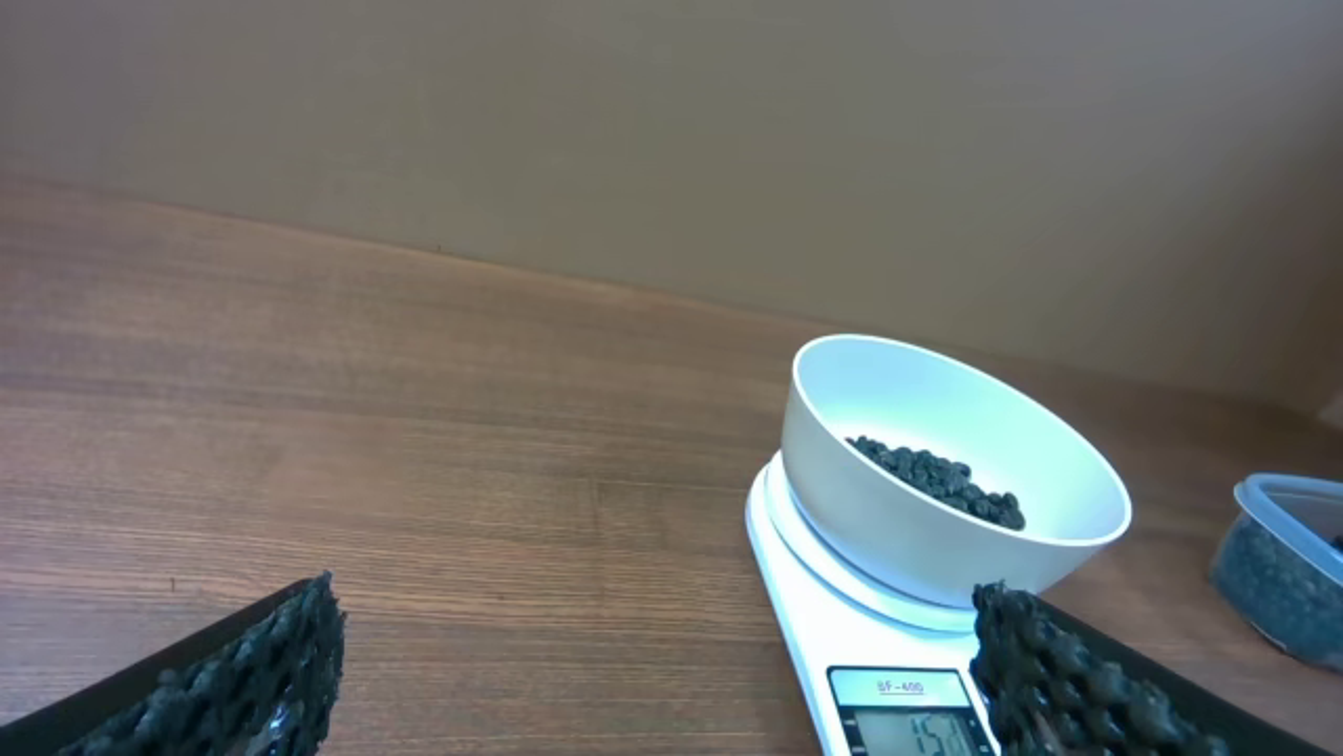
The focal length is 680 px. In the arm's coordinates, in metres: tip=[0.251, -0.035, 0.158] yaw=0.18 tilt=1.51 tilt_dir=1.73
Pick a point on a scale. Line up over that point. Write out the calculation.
Scale: at (808, 610)
Where the gripper would land: below the picture
Gap right in the picture ≈ 0.103 m
Gap up in the picture ≈ 0.152 m
Picture right, in the arm's axes = (cos(yaw), sin(yaw)) = (cos(0.18), sin(0.18)) = (0.984, 0.179)
Picture up, in the arm's axes = (-sin(yaw), cos(yaw)) = (-0.179, 0.984)
Move = gap right * picture right + gap up * picture up = 0.103 * (0.984, 0.179) + 0.152 * (-0.179, 0.984) = (0.074, 0.168) m
Target = tip + move = (0.251, -0.035) + (0.074, 0.168) = (0.325, 0.133) m
Length of the move = sqrt(0.074^2 + 0.168^2) = 0.184 m
Lined up before the move (within 0.02 m)? 0.184 >= 0.02, so no
